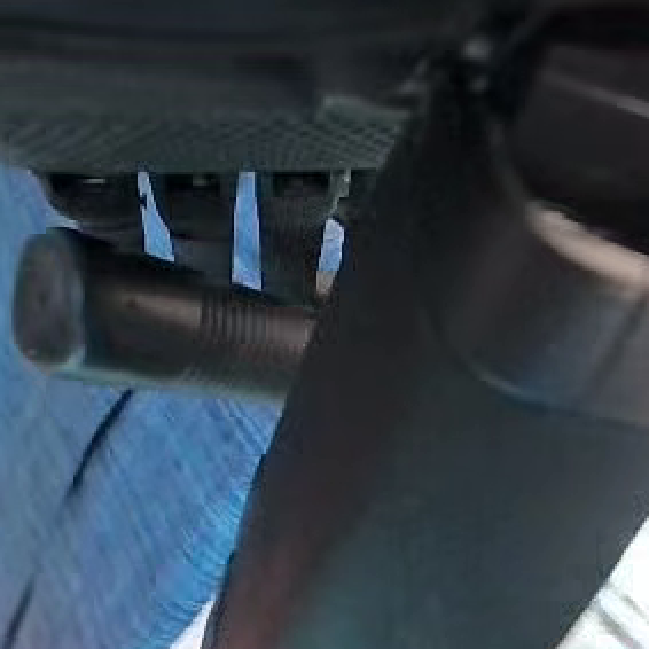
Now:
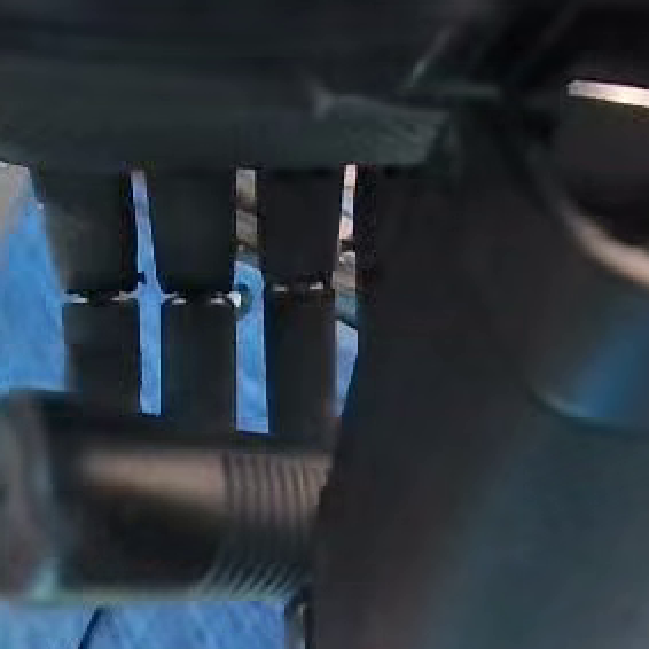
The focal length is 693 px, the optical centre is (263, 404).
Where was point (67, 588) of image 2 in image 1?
on the gripper
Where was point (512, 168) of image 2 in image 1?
on the gripper
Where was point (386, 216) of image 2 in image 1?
on the gripper
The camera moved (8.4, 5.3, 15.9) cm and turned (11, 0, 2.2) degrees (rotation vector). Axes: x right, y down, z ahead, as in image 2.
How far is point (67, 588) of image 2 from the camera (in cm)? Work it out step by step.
In image 1: it moves with the camera, so can't triangulate
Estimated depth ≈ 10.0 cm
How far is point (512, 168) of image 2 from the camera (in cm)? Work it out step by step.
In image 1: it moves with the camera, so can't triangulate
Estimated depth ≈ 4.8 cm
